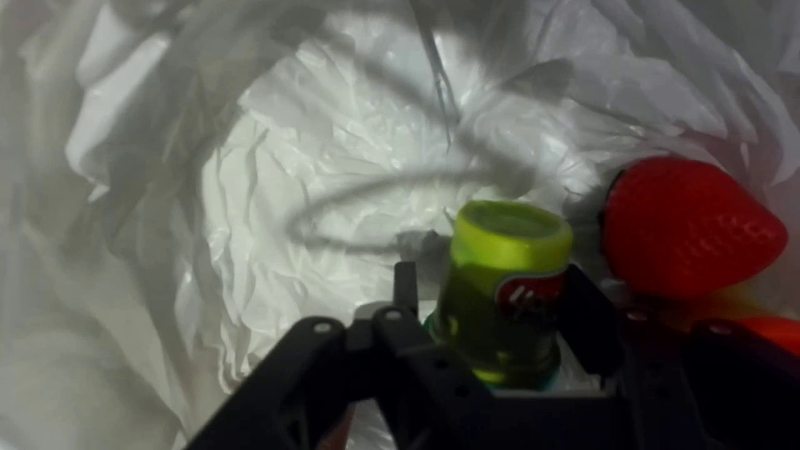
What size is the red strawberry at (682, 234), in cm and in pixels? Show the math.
Physical size ≈ 4.3 cm
Endpoints: (633, 291), (732, 178)
Size in pixels = √((732 − 633)² + (291 − 178)²) = 150 px
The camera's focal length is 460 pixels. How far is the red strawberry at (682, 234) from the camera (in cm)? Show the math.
Depth = focal length × physical size / size in pixels = 460 × 4.3 / 150 = 13.2 cm
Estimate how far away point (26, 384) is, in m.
0.140
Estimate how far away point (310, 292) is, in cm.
19.3
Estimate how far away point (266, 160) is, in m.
0.168
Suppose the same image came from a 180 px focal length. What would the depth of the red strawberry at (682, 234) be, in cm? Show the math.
Depth = focal length × physical size / size in pixels = 180 × 4.3 / 150 = 5.2 cm
